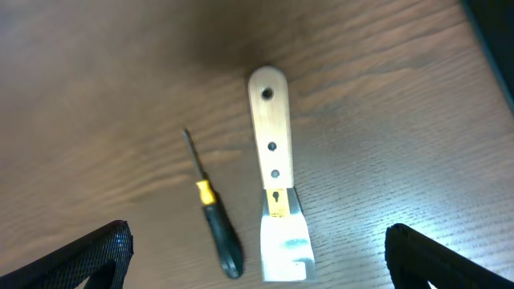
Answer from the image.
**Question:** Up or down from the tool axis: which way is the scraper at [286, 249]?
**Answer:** Down

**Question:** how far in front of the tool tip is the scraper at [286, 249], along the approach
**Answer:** 11 cm

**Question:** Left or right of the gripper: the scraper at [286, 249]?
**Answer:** Right

